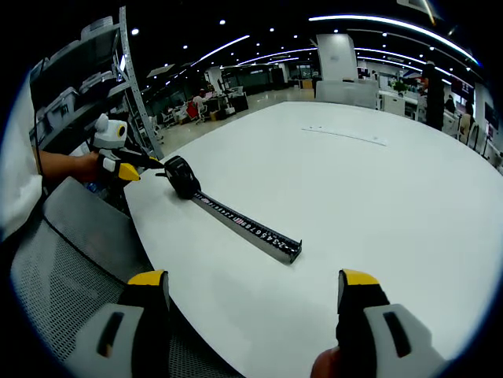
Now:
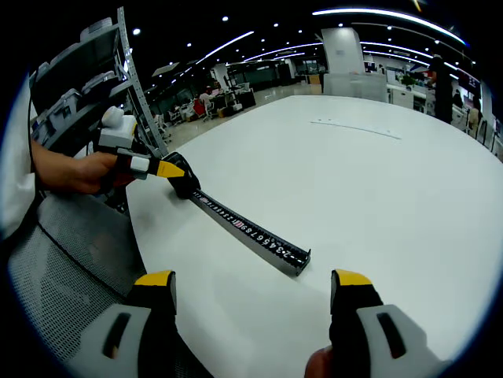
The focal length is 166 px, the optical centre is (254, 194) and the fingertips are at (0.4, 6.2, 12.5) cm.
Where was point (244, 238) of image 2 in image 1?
[243, 232]
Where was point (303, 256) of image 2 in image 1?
[295, 246]
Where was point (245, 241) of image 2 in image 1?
[245, 235]
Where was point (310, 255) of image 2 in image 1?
[301, 245]
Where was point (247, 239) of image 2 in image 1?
[246, 233]
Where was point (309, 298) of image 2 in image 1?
[302, 282]
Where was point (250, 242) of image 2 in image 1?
[249, 236]
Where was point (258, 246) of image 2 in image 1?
[256, 238]
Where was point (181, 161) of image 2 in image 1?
[183, 165]
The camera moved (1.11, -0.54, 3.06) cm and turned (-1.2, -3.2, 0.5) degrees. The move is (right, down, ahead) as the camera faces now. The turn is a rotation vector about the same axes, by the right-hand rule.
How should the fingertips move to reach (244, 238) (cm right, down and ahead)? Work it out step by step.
Same point in image 1: (243, 232)
Lens distortion: small
Without the rotation = (243, 232) rotated by (1.2, 3.2, -0.5) degrees = (253, 228)
Disparity in y = 228 - 238 = -10 px
Pixels from centre = 228 - 194 = 34 px
Depth = (focal length * move down - pixels from centre * move ahead) / disparity = (166 * (-0.54) - 34 * 3.06) / (-10) = (-89.64 - 104.04) / (-10) = -193.68 / (-10) = 19.4 cm
Right of the camera = (x - centre x) * depth / focal length = (244 - 254) * 19.4 / 166 = -1.2 cm
Down from the camera = (y - centre y) * depth / focal length = (238 - 194) * 19.4 / 166 = 5.1 cm
From the fingertips = (right, down, depth) - fingertips = (-1.2, 5.1, 19.4) - (0.4, 6.2, 12.5) = (-1.6, -1.1, 6.9) cm
Between the fingers? no
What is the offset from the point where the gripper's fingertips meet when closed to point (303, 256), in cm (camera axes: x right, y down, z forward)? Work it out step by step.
Same point in image 1: (295, 246)
Lens distortion: too large to triangulate
Depth by eye ~ 15.5 cm
Right of the camera ~ 4.9 cm
Down from the camera ~ 6.2 cm
From the fingertips = (right, down, depth) - fingertips = (4.9, 6.2, 15.5) - (0.4, 6.2, 12.5) = (4.5, 0.0, 3.0) cm
Between the fingers? no
